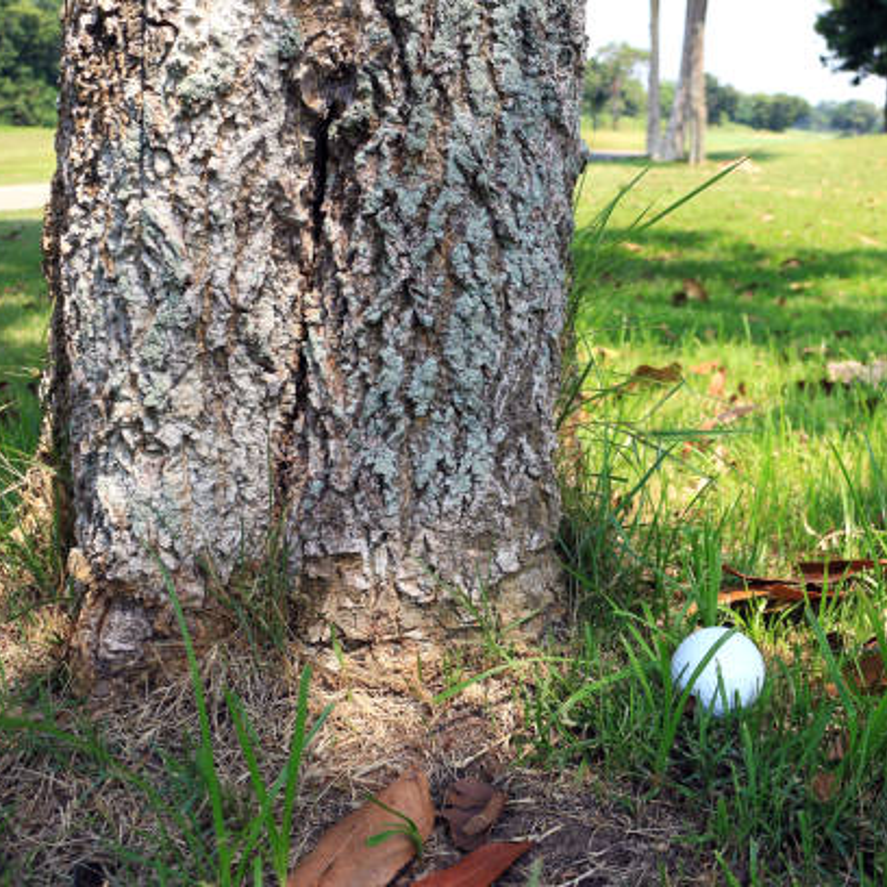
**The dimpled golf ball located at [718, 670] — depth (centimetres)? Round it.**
49 centimetres.

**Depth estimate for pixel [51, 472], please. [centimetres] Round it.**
About 51 centimetres from the camera.

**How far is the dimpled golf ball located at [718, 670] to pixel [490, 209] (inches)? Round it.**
About 9 inches apart.

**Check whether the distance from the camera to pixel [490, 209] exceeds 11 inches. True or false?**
True.

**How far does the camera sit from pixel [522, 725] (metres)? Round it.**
Roughly 0.49 metres from the viewpoint.

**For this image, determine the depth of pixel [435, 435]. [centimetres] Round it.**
Close to 49 centimetres.

